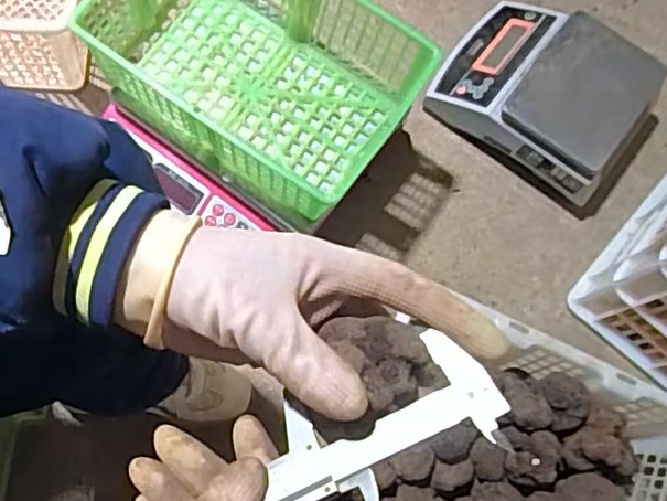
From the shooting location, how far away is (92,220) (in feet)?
0.901

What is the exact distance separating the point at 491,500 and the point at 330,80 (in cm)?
51.0

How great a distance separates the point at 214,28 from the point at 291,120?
0.499ft

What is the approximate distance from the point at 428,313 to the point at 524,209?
659 mm

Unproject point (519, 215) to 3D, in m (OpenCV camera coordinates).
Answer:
(0.239, -0.040, 0.914)

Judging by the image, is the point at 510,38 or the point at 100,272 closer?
the point at 100,272

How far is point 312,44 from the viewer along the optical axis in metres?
0.809

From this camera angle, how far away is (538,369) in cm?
75.3

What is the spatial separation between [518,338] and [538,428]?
0.098m

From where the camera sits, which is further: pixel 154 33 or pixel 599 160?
pixel 599 160

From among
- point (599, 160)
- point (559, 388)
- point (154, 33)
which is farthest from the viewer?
point (599, 160)

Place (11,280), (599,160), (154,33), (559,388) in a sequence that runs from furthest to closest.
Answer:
(599,160), (154,33), (559,388), (11,280)

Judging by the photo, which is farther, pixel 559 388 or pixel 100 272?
pixel 559 388

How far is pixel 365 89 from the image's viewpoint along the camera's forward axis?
0.807 meters

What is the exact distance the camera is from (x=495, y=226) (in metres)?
0.906

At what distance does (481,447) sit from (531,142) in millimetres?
385

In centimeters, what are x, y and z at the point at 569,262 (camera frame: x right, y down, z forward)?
(29.9, 2.1, 90.0)

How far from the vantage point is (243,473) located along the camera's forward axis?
0.883ft

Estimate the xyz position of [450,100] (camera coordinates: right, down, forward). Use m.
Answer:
(0.144, -0.188, 0.903)

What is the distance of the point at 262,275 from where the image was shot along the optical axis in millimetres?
274

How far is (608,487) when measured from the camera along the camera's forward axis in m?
0.693

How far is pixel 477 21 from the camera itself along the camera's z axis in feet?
3.158

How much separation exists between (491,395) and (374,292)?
66mm
